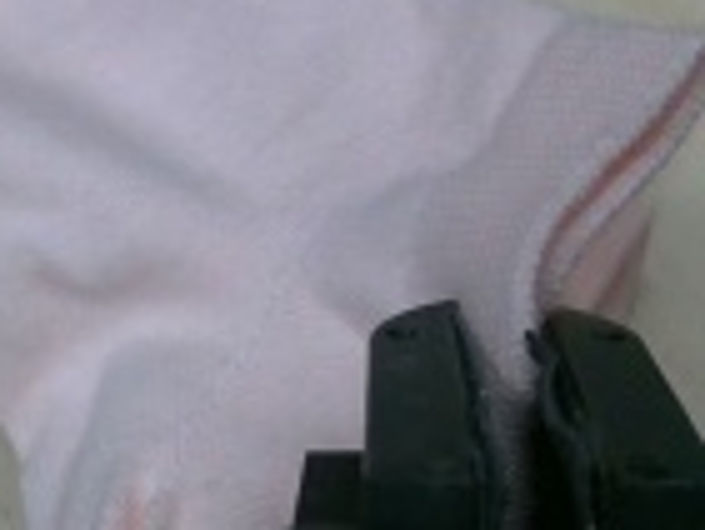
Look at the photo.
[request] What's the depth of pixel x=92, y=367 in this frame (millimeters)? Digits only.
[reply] 124
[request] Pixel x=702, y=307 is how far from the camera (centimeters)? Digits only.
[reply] 15.7
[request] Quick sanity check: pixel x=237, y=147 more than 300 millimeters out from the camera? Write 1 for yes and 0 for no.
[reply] 0
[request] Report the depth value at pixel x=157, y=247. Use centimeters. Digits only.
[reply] 12.6
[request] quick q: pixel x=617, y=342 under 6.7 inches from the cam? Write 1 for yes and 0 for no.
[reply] 1
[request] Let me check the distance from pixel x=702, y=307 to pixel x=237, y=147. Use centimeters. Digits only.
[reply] 7.3
